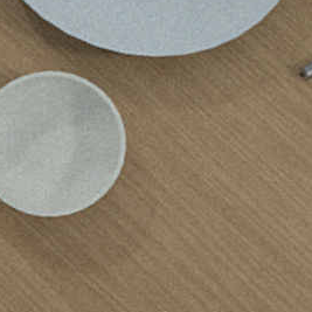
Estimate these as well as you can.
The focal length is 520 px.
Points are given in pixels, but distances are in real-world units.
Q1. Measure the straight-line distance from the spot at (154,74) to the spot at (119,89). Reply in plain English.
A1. About 2.8 centimetres.

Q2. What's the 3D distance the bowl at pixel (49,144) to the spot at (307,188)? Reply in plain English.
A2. Straight line: 18.0 centimetres.

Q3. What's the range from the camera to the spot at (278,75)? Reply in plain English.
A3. It's about 38.7 centimetres away.

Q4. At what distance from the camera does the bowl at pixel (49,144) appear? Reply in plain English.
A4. Maybe 34.0 centimetres.

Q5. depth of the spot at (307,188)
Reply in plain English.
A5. The camera is 37.0 centimetres from the spot at (307,188).

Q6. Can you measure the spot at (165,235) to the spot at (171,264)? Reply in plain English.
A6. It's about 1.9 centimetres.

